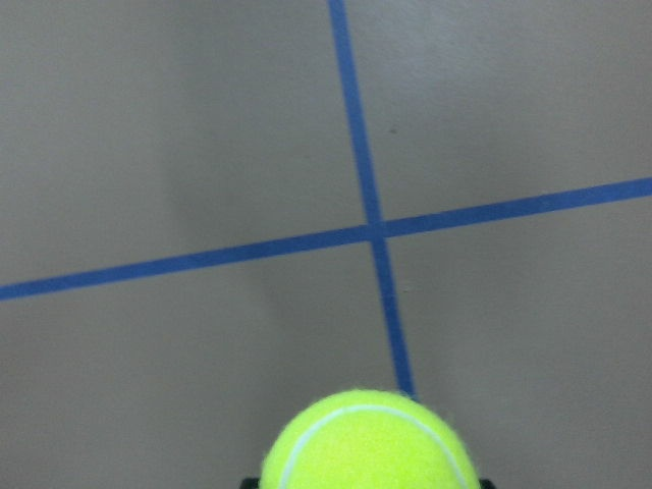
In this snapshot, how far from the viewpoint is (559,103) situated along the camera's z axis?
272 millimetres

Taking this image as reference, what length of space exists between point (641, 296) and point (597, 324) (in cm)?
2.8

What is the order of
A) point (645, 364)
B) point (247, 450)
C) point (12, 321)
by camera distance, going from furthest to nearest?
point (12, 321) > point (247, 450) > point (645, 364)

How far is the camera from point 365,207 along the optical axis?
289 mm

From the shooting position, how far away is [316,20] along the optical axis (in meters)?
0.29

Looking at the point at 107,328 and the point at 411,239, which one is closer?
the point at 411,239

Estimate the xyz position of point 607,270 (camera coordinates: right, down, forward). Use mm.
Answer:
(162, 16, 269)

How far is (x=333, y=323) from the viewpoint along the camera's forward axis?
0.29 m

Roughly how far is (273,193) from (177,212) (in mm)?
65

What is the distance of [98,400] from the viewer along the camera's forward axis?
31.8 cm

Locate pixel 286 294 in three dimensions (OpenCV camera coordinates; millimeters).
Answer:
(-25, 33, 298)

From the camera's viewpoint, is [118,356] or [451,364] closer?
[451,364]

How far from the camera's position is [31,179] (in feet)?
1.06

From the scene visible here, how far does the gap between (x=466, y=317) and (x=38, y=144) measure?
0.31 metres

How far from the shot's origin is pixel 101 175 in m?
0.32

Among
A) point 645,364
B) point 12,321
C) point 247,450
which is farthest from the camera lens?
point 12,321

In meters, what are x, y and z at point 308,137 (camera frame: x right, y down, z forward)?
(-0.011, -0.066, 0.294)

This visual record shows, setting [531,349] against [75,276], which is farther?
[75,276]

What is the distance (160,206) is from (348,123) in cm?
13.4

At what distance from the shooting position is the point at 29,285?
0.33 meters

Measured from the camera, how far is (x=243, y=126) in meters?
0.30

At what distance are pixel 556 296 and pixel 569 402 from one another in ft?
0.20

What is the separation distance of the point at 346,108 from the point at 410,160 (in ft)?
0.17
